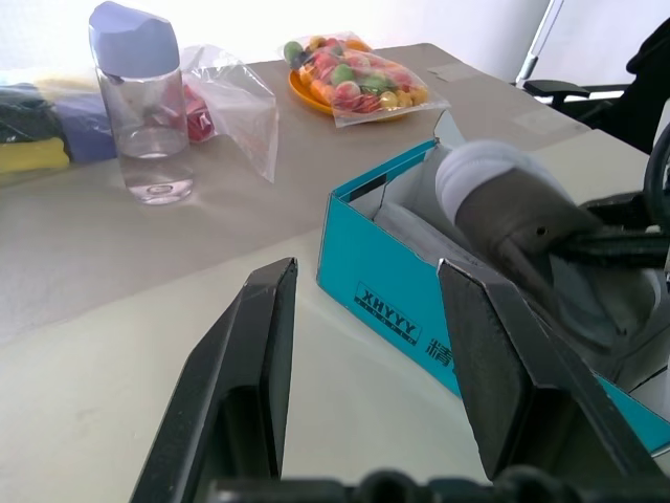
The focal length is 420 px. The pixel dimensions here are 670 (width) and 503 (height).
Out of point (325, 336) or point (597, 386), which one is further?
point (325, 336)

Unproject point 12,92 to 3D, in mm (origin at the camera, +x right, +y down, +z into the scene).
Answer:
(-285, -142, 358)

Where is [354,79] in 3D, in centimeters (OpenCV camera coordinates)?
(2.6, -22.8, 53.6)

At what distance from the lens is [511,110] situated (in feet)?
2.19

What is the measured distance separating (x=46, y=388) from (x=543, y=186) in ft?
1.07

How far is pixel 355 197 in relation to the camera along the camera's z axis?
11.91 inches

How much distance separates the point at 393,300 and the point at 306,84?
0.40 metres

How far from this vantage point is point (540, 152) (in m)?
0.57

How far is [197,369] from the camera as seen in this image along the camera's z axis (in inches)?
2.54

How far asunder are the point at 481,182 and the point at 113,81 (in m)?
0.28

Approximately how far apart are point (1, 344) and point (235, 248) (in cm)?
17.5

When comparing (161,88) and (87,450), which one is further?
(161,88)

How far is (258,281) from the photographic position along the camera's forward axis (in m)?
0.08

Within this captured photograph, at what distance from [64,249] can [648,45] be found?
1.29 metres

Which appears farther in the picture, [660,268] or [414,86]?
[414,86]

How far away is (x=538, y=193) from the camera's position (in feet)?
0.76

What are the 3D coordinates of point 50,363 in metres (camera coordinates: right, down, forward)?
(-0.186, 0.072, 0.266)

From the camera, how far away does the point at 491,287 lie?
7.8cm

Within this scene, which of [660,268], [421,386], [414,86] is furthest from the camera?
[414,86]

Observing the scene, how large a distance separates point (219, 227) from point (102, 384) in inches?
6.48

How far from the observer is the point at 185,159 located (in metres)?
0.39

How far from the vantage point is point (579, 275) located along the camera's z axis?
22.7 cm

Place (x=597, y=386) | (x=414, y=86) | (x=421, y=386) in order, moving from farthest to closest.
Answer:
(x=414, y=86)
(x=421, y=386)
(x=597, y=386)
